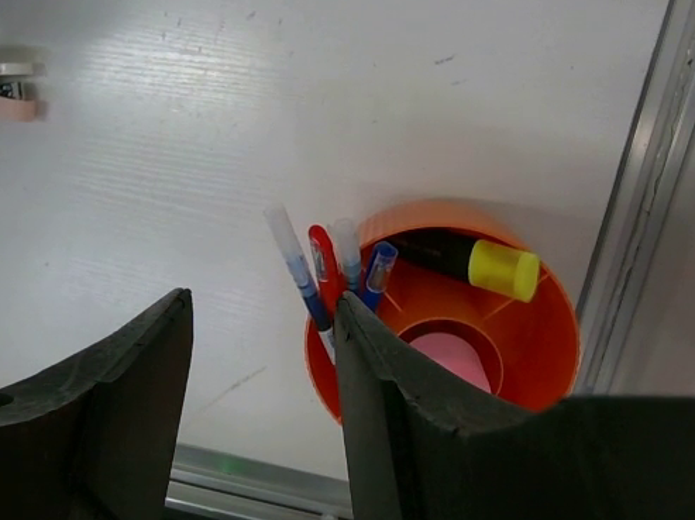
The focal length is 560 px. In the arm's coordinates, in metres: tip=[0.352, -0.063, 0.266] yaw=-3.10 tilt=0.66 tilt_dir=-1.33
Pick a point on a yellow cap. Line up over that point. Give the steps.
Yellow cap: pixel (501, 269)
Spot straight below the gripper: (333, 180)
Gap right in the image ≈ 0.096 m
Gap up in the image ≈ -0.032 m
Image right, in the arm's axes = (cos(yaw), sin(yaw)) = (cos(-3.10), sin(-3.10)) = (-0.999, -0.042)
Image up, in the arm's axes = (-sin(yaw), cos(yaw)) = (0.042, -0.999)
Move = gap right × image right + gap up × image up = 0.096 × (-0.999, -0.042) + (-0.032) × (0.042, -0.999) = (-0.097, 0.028) m
Target = tip + move = (0.352, -0.063) + (-0.097, 0.028) = (0.255, -0.035) m
Length of the move = √((-0.097)² + 0.028²) = 0.101 m
Lined up to begin with (within 0.02 m)? 0.101 ≥ 0.02, so no
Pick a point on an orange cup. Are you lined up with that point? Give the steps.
Orange cup: pixel (526, 341)
Spot straight below the gripper: (333, 180)
Gap right in the image ≈ 0.127 m
Gap up in the image ≈ -0.093 m
Image right, in the arm's axes = (cos(yaw), sin(yaw)) = (cos(-3.10), sin(-3.10)) = (-0.999, -0.042)
Image up, in the arm's axes = (-sin(yaw), cos(yaw)) = (0.042, -0.999)
Move = gap right × image right + gap up × image up = 0.127 × (-0.999, -0.042) + (-0.093) × (0.042, -0.999) = (-0.131, 0.088) m
Target = tip + move = (0.352, -0.063) + (-0.131, 0.088) = (0.221, 0.025) m
Length of the move = √((-0.131)² + 0.088²) = 0.158 m
Lined up (within 0.02 m)? 0.158 ≥ 0.02, so no
